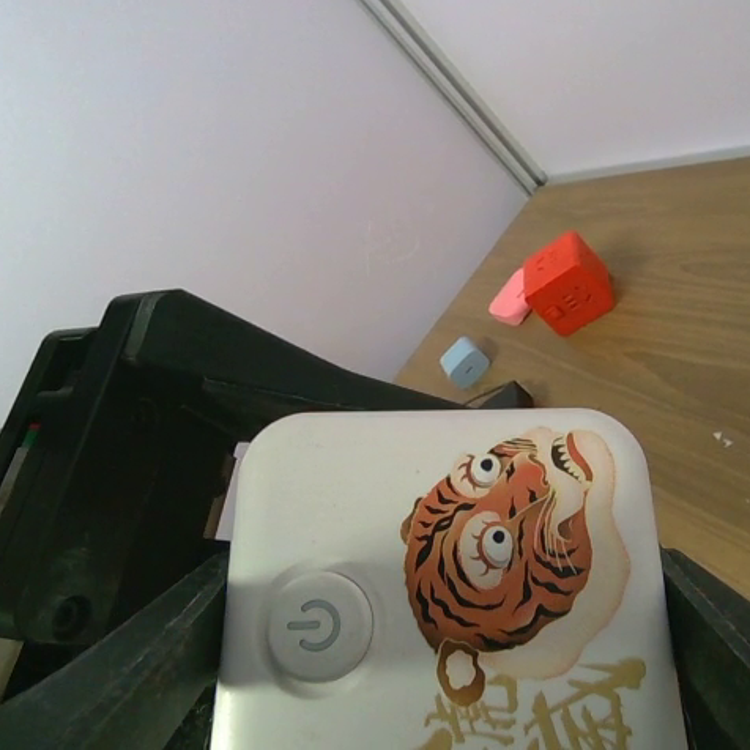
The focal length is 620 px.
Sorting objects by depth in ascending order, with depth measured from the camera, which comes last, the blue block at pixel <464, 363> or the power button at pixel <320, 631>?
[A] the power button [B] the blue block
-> [B] the blue block
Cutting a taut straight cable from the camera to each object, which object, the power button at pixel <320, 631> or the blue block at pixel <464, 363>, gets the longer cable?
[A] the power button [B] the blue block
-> [B] the blue block
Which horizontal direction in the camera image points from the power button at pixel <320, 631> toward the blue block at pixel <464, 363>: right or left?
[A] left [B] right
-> [B] right
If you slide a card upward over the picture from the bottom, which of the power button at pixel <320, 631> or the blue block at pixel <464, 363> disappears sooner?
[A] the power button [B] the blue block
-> [A] the power button
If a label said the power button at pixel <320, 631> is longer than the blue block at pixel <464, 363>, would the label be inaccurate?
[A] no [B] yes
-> [B] yes
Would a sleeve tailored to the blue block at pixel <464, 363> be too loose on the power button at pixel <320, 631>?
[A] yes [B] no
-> [A] yes
